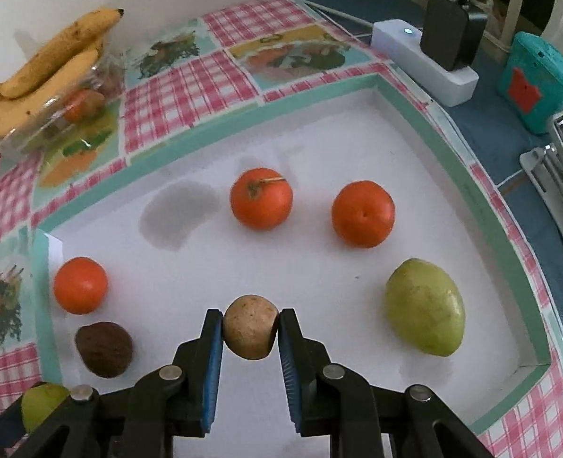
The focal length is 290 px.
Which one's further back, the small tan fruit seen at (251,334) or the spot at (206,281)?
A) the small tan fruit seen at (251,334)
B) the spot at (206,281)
B)
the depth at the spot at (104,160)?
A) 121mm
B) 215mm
B)
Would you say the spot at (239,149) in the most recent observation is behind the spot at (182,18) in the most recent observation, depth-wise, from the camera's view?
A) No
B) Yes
A)
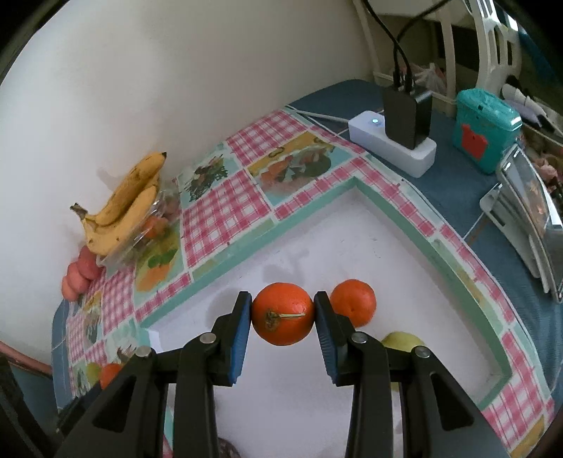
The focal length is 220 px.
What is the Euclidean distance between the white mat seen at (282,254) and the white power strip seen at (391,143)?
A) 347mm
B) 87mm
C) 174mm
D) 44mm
C)
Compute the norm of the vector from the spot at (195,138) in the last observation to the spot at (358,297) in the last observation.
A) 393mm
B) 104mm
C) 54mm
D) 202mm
A)
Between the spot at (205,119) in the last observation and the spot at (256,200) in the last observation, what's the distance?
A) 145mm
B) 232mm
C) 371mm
B)
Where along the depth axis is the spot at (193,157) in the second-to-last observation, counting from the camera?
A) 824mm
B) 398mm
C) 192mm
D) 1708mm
C)
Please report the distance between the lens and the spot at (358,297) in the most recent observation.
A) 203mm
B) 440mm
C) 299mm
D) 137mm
D)
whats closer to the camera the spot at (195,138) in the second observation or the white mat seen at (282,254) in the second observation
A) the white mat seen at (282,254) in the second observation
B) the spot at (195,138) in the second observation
A)
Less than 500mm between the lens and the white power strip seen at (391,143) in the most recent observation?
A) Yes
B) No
A)
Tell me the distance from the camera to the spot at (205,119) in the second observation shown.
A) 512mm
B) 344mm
B)
